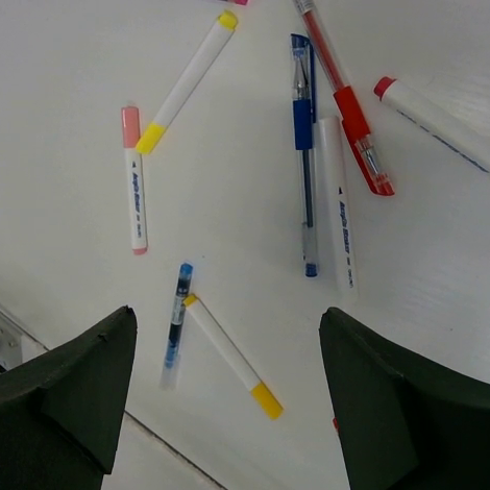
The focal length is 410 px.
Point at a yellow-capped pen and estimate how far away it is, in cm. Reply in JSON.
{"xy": [194, 308], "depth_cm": 34.3}
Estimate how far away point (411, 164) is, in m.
0.225
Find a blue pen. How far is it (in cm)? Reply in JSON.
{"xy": [301, 47], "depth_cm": 23.4}
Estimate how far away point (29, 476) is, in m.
0.070
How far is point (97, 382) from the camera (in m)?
0.105
